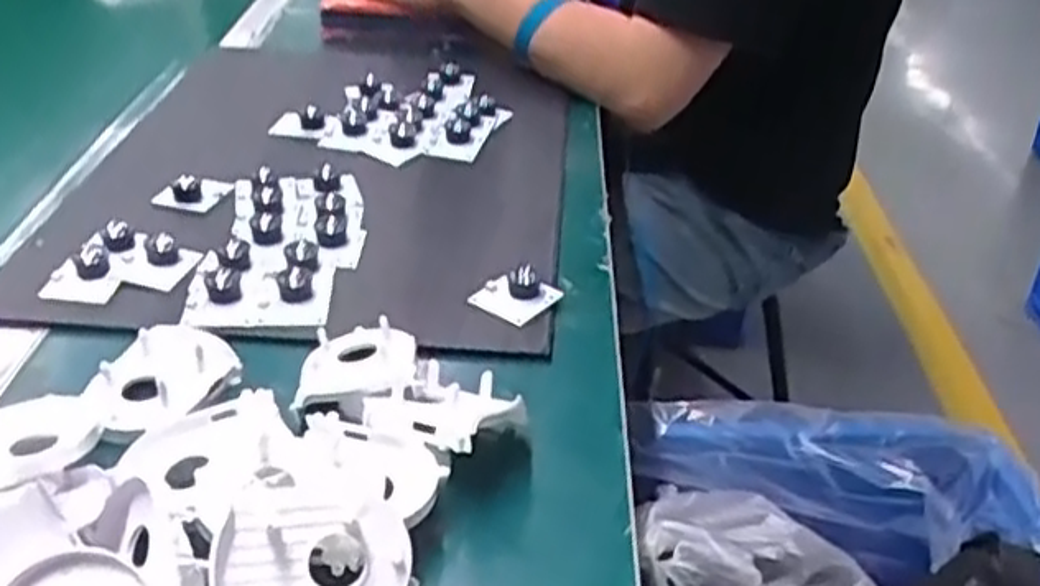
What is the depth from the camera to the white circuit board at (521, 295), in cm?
65.0
